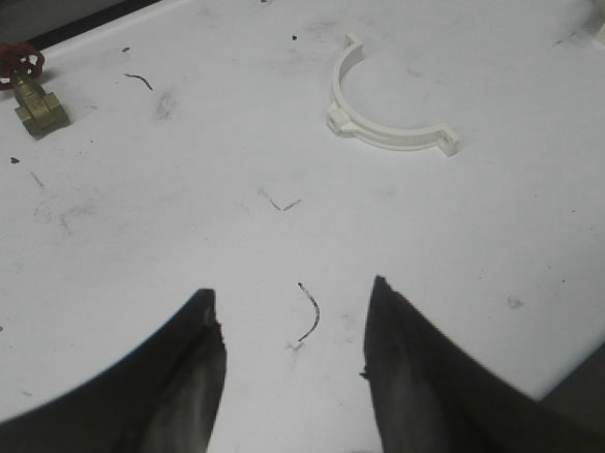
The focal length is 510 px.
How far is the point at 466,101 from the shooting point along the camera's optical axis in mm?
449

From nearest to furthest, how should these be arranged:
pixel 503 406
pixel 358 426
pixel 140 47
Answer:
pixel 503 406 < pixel 358 426 < pixel 140 47

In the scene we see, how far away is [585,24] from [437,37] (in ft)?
0.488

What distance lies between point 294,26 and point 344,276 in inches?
10.66

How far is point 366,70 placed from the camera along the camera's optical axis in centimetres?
46.8

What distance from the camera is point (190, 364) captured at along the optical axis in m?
0.092

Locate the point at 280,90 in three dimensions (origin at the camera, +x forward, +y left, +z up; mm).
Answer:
(455, 20, 123)

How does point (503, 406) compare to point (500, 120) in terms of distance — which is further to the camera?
point (500, 120)

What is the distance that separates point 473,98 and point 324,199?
0.171 meters

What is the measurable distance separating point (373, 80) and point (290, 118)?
8.9 centimetres

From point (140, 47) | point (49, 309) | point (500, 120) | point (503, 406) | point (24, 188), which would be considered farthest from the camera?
point (140, 47)

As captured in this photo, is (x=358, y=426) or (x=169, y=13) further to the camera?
(x=169, y=13)

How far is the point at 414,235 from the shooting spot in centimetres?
38.3

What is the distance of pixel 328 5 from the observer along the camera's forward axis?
1.683 feet

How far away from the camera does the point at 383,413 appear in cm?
11.0

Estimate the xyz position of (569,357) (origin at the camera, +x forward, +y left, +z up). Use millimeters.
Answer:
(339, -174, -85)

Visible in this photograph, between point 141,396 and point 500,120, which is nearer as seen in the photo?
point 141,396

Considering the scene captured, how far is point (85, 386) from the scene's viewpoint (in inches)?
3.07

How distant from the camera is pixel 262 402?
0.325 meters

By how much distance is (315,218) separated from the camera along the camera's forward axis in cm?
39.0

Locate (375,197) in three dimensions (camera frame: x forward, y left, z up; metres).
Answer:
(0.399, -0.058, 0.023)

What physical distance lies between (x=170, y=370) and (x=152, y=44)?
46.2 cm

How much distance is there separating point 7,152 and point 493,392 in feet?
1.461
